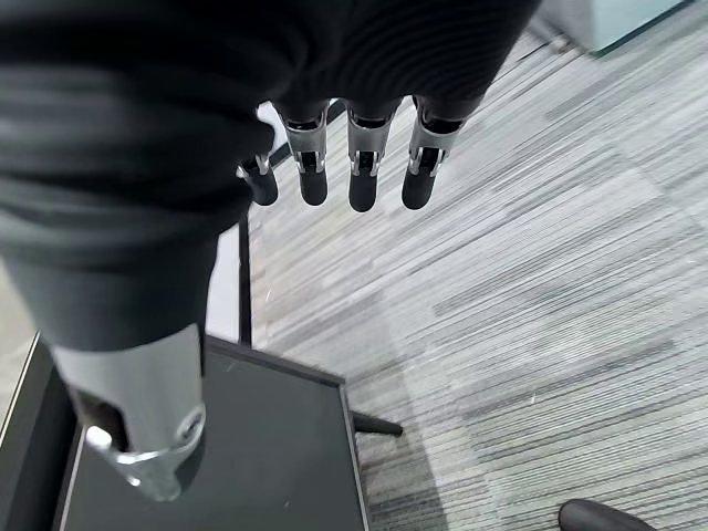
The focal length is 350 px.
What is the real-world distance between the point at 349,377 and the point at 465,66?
754 millimetres

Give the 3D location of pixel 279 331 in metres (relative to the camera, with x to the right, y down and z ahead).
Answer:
(-0.166, 0.137, 0.991)

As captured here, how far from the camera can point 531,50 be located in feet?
2.747

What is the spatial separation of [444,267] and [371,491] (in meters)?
0.470

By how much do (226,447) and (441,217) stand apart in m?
0.676

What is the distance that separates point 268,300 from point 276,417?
72.2 cm

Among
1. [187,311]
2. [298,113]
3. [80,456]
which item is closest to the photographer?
[187,311]

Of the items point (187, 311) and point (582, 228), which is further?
point (582, 228)

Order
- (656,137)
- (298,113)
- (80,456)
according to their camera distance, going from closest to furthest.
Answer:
(298,113) < (80,456) < (656,137)

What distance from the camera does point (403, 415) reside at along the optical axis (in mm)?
677

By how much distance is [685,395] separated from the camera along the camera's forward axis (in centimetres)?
45.5

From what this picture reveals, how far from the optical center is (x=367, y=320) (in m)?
0.820

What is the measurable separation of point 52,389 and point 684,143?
88.7cm

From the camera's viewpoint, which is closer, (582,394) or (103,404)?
(103,404)

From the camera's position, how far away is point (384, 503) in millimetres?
634

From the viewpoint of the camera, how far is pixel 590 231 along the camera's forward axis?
23.79 inches

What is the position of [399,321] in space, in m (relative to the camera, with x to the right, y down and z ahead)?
(0.139, 0.084, 0.765)

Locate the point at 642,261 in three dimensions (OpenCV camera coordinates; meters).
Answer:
(0.478, -0.034, 0.542)

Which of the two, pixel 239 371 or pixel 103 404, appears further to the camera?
pixel 239 371

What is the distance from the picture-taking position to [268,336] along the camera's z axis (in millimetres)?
1010

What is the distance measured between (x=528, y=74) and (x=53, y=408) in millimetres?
1040

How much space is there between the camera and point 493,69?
0.300 ft

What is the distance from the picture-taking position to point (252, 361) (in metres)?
0.387
